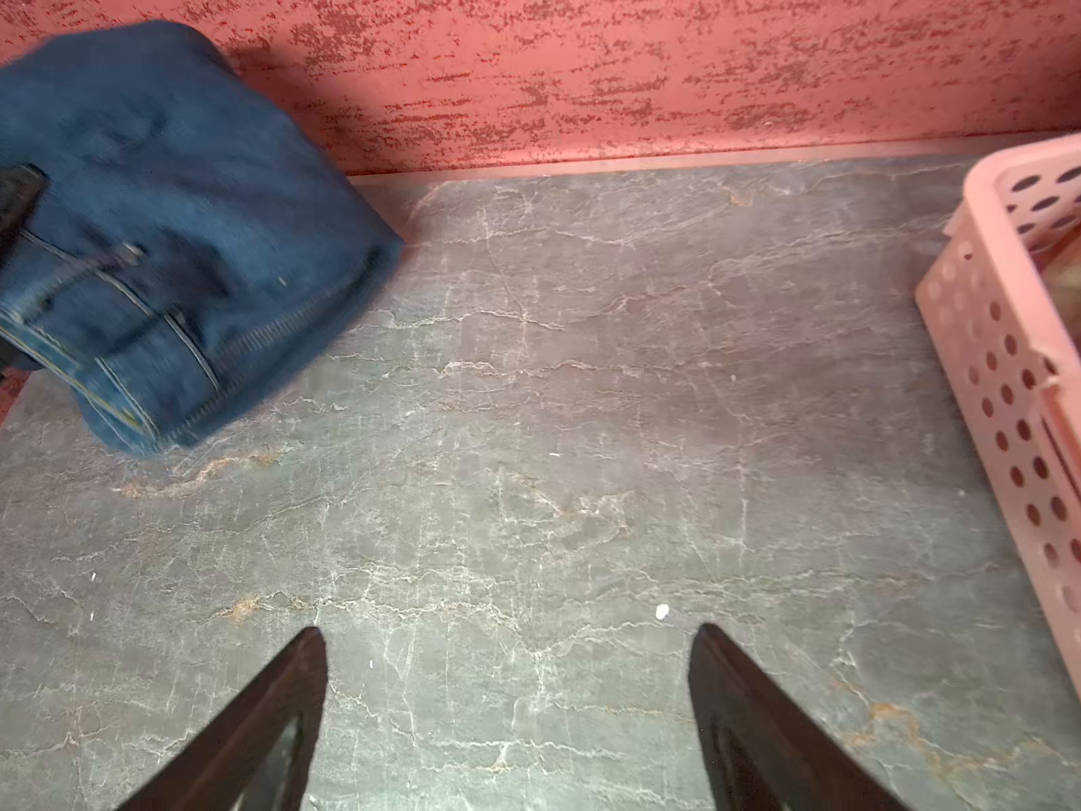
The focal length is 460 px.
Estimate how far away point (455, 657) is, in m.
0.260
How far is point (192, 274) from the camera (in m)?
0.271
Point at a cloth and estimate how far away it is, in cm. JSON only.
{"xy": [205, 251], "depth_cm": 27.4}
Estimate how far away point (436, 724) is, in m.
0.250
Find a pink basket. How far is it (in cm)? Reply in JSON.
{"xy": [1002, 378], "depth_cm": 19.2}
